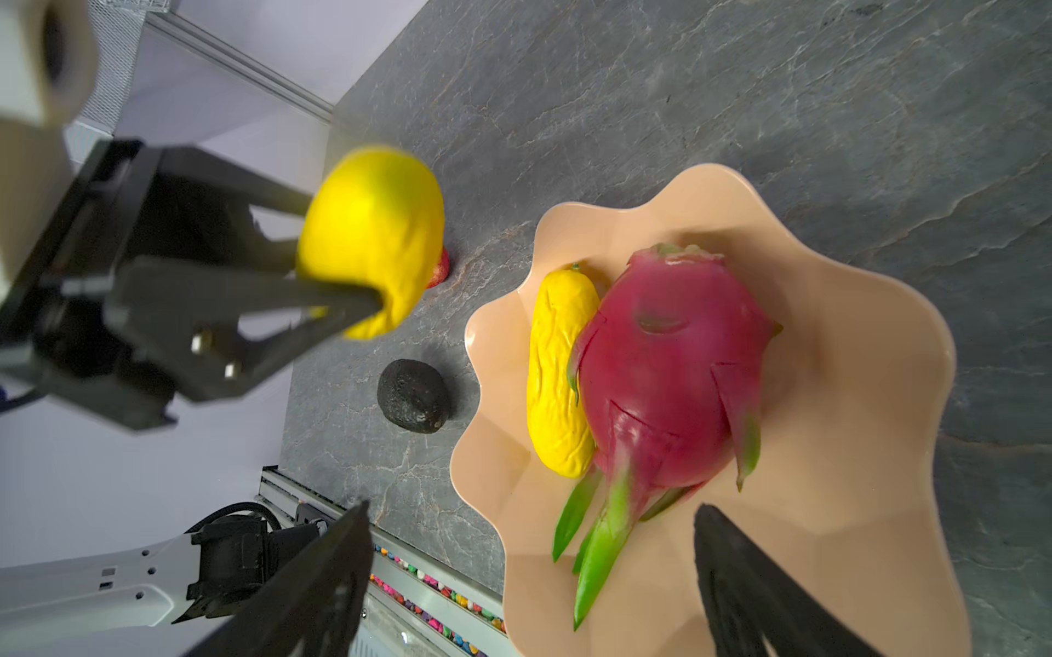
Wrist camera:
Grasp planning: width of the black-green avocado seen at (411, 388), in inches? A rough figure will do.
The black-green avocado seen at (411, 388): about 3 inches.
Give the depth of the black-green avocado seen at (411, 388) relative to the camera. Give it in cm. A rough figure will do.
35 centimetres, roughly.
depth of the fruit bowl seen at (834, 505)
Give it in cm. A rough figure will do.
15 centimetres or so.
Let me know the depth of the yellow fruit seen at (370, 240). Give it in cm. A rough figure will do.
I'd say 13 centimetres.
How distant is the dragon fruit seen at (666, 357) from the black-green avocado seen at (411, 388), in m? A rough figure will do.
approx 0.27 metres
